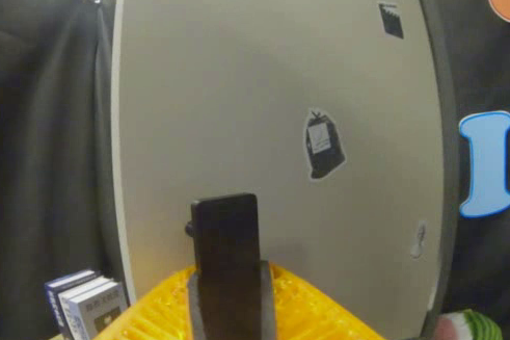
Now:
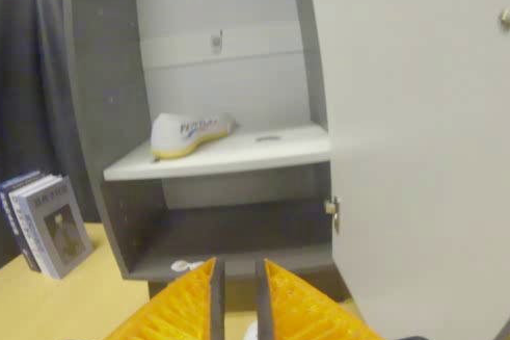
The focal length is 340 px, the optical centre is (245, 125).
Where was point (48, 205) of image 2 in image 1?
[99, 309]
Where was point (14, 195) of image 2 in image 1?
[63, 296]
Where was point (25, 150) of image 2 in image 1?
[74, 238]
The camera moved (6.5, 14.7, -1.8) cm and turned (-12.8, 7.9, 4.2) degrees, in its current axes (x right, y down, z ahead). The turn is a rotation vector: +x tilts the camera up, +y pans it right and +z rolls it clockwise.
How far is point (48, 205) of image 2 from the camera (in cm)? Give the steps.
Match in image 1: (99, 309)
Lens distortion: too large to triangulate
Depth by eye ~ 65.1 cm
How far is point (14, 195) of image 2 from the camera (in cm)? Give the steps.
Match in image 1: (63, 296)
Lens distortion: too large to triangulate
Depth by eye ~ 58.4 cm
